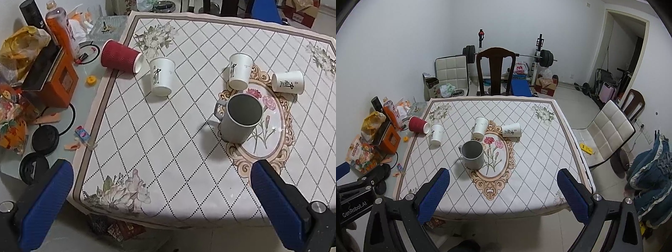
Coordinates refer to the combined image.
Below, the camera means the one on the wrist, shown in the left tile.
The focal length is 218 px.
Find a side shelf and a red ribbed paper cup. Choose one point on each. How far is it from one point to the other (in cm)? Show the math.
Side shelf: at (80, 98), depth ≈ 59.9 cm
Red ribbed paper cup: at (121, 60), depth ≈ 59.3 cm
Gap in the image plane ≈ 16.0 cm
Depth gap = 59.9 − 59.3 = 0.6 cm
Distance = √(gap in the image plane² + depth gap²) = √(16.0² + 0.6²) = 16.0 cm
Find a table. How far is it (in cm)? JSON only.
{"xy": [176, 176], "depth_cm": 45.5}
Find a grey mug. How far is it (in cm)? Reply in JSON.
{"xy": [238, 118], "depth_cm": 44.0}
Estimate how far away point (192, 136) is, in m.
0.510
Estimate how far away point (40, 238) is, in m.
0.068
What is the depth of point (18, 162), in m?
0.484
